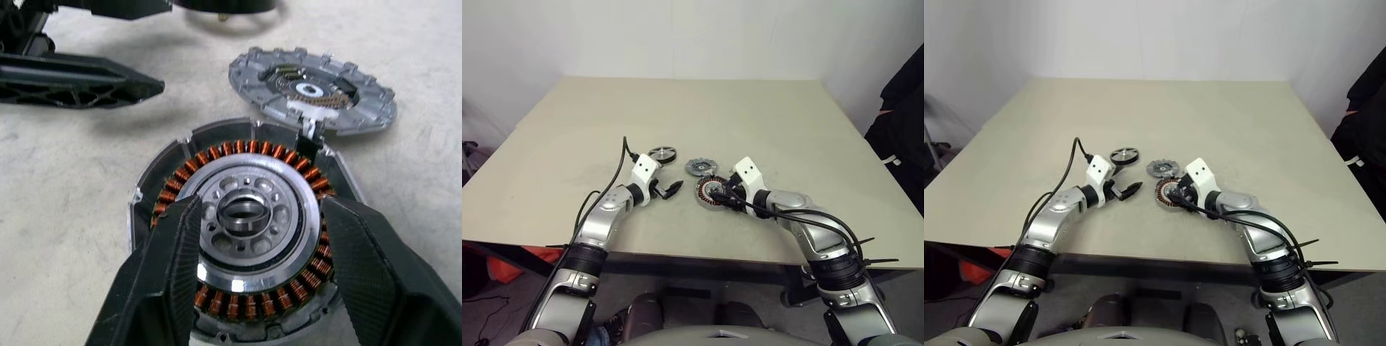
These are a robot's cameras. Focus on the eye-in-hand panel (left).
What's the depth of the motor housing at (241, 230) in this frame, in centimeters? Close to 11 cm.
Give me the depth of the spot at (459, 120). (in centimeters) Estimated at 16 cm.
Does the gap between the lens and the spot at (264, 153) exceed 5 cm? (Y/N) Y.
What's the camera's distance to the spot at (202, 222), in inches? 4 in.
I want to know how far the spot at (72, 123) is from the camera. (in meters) It's 0.18 m away.
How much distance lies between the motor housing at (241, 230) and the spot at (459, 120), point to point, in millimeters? My estimate is 143 mm.
